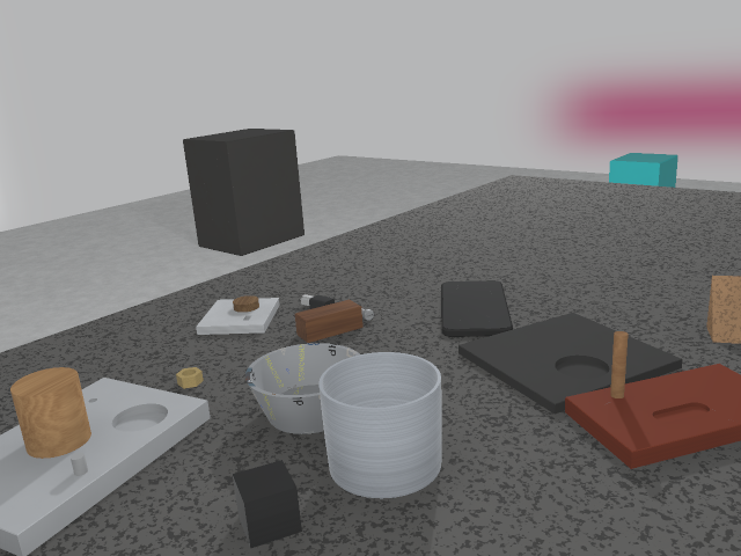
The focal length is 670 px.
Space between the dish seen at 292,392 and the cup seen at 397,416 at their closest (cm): 0.9 cm
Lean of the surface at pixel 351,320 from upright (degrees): 0 deg
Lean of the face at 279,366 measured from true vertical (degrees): 19 deg
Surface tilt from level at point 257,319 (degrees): 1 deg
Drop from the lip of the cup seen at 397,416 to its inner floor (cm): 6.1 cm
